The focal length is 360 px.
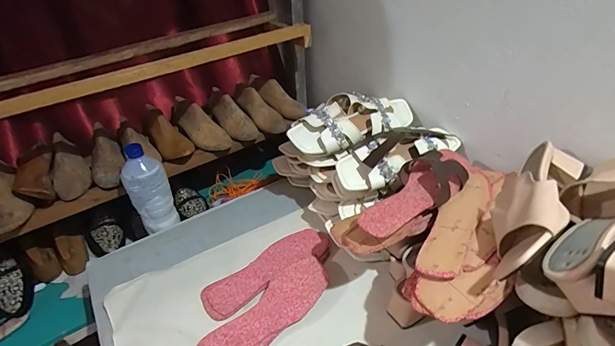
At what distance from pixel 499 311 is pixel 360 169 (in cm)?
30.2

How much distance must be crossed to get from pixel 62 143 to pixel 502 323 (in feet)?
3.392

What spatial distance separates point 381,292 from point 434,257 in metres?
0.196

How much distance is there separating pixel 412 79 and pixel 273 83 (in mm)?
421

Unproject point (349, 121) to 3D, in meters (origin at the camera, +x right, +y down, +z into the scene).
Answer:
(0.082, -0.101, 0.714)

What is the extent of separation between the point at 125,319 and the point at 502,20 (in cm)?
80.6

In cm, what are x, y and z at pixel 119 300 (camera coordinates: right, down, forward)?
(-33.3, 22.7, 64.5)

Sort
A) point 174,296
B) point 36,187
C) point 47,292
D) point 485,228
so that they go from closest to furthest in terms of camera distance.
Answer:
1. point 485,228
2. point 174,296
3. point 36,187
4. point 47,292

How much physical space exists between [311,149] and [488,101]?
0.333m

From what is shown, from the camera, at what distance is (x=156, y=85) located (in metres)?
1.027

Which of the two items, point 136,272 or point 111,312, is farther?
point 136,272

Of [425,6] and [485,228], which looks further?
[425,6]

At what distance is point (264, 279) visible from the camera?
25.80 inches

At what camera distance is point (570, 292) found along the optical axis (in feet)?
1.244

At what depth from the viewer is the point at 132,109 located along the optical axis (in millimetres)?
1095

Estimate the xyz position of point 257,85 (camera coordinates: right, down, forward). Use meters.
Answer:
(-0.150, -0.264, 1.096)

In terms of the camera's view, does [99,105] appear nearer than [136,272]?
No

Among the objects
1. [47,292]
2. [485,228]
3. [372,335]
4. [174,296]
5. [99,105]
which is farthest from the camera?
[99,105]

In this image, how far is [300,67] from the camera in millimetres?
1045

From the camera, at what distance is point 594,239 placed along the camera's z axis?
0.375 metres

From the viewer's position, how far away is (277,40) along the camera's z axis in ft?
2.823

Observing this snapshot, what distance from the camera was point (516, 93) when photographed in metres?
0.606

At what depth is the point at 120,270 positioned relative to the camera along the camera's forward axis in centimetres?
71.6
